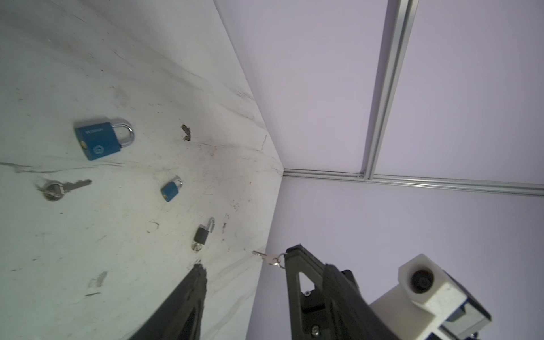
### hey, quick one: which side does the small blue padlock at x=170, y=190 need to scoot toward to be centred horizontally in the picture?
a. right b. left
a

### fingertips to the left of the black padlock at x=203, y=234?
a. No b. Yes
a

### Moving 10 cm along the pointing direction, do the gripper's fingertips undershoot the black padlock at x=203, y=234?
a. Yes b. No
a

